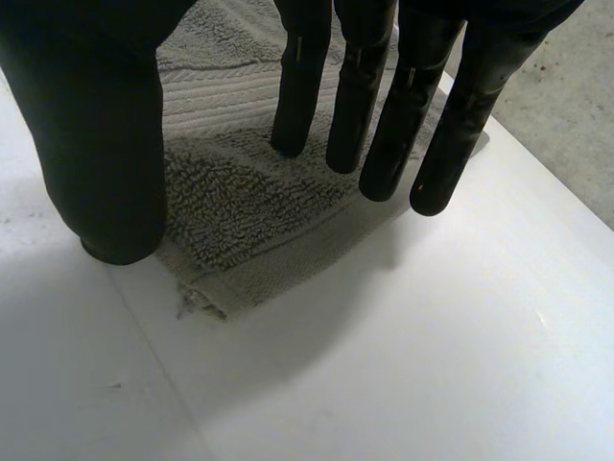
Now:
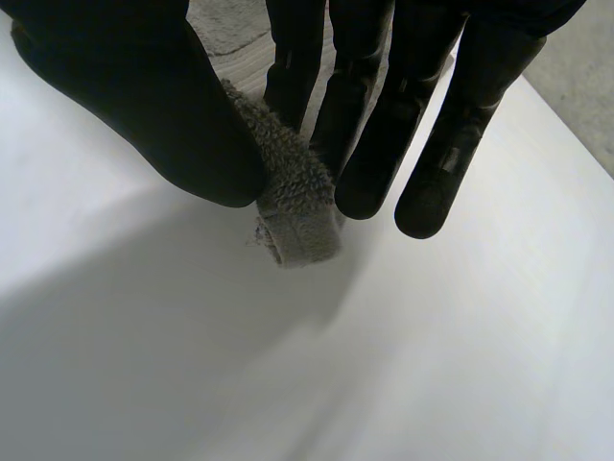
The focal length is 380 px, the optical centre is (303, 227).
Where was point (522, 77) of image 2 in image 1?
[564, 186]
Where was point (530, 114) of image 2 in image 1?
[587, 229]
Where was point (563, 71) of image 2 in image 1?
[613, 182]
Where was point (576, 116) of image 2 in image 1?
out of view
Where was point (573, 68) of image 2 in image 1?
out of view
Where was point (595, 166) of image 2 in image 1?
out of view
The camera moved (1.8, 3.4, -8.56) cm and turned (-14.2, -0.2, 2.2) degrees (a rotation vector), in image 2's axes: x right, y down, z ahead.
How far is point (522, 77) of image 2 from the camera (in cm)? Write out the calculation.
In image 1: (564, 186)
Lens distortion: small
With the camera's turn undone = (564, 186) rotated by (14.2, 0.2, -2.2) degrees = (579, 75)
Parallax in x = 579 − 522 = 57 px
Pixels from centre = 579 − 303 = 276 px
Depth = (focal length × move right − pixels from centre × move ahead) / parallax = (380 × 1.8 − 276 × (-8.56)) / 57 = (684 − (-2362.56)) / 57 = 3046.56 / 57 = 53.4 cm
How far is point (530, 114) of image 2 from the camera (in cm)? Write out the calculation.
In image 1: (587, 229)
Lens distortion: small
With the camera's turn undone = (587, 229) rotated by (14.2, 0.2, -2.2) degrees = (597, 121)
Parallax in x = 597 − 530 = 67 px
Pixels from centre = 597 − 303 = 294 px
Depth = (focal length × move right − pixels from centre × move ahead) / parallax = (380 × 1.8 − 294 × (-8.56)) / 67 = (684 − (-2516.64)) / 67 = 3200.64 / 67 = 47.8 cm
